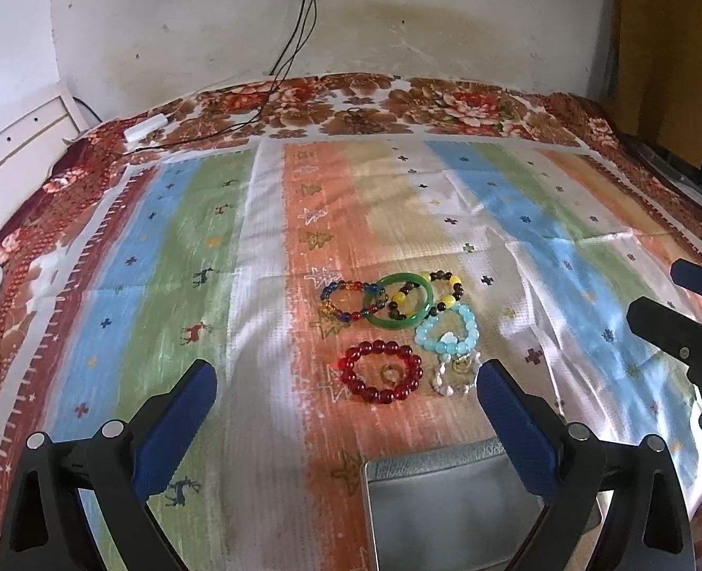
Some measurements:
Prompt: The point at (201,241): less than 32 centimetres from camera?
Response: No.

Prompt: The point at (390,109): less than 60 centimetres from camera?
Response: No.

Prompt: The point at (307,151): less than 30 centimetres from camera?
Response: No.

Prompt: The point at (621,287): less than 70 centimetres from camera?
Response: Yes.

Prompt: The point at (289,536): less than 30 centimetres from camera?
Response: Yes.

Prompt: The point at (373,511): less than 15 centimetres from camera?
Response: No.

